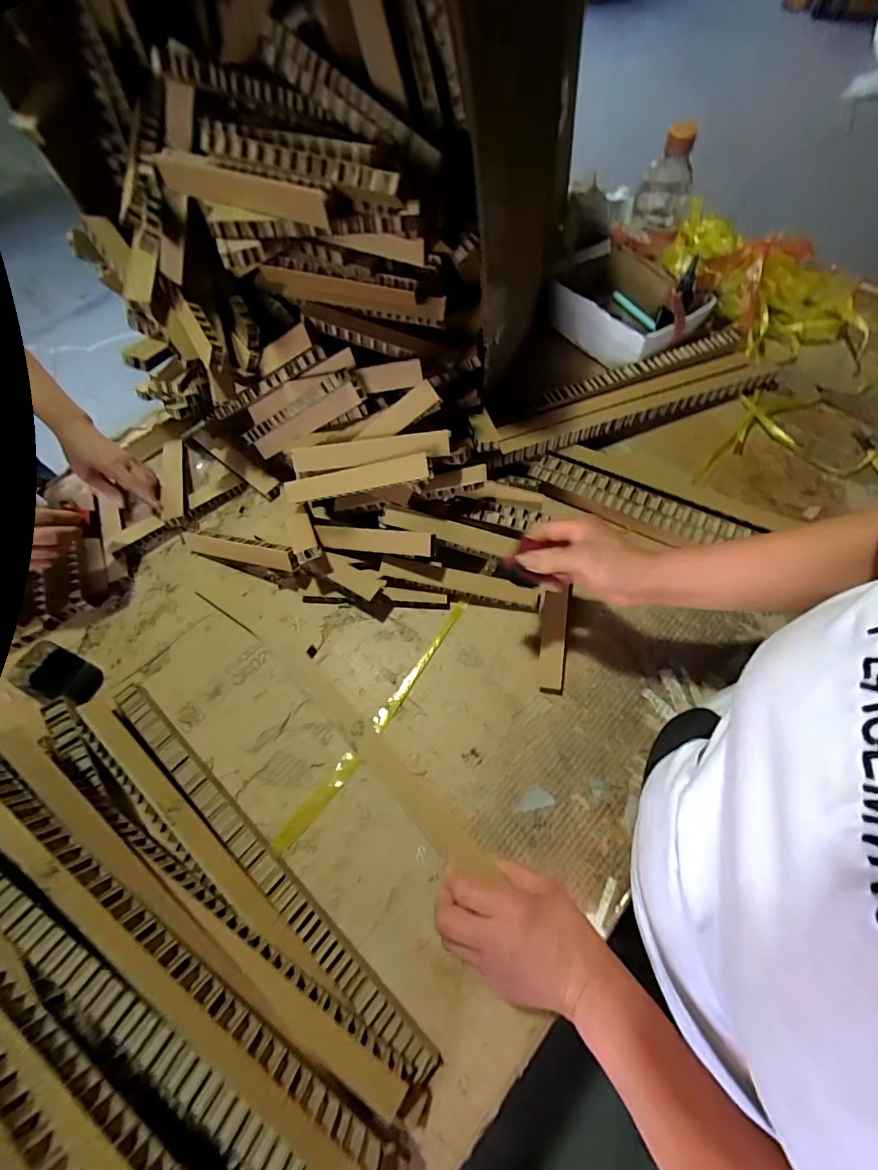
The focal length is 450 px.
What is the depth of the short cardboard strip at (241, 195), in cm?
42.3
